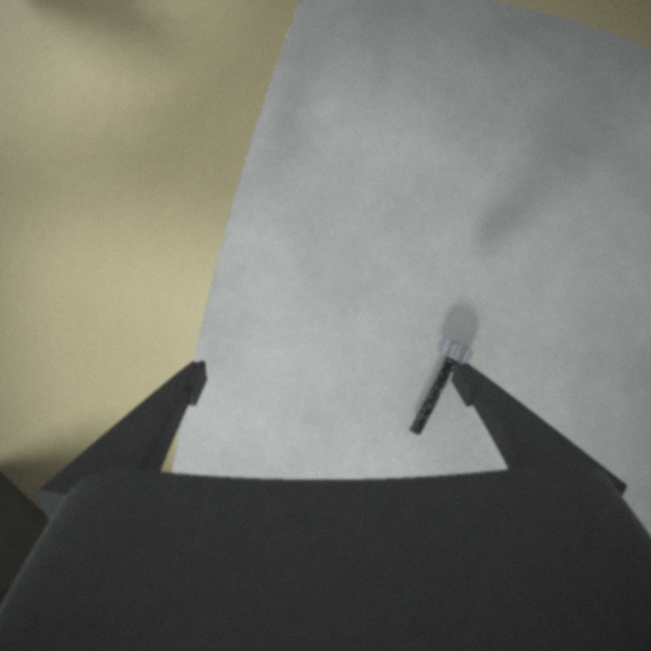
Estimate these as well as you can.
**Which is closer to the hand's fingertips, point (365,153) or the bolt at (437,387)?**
the bolt at (437,387)

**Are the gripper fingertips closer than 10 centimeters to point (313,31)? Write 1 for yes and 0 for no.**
0

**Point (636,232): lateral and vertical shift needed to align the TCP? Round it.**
right by 18 centimeters, up by 6 centimeters

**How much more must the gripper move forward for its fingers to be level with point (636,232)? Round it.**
4 centimeters

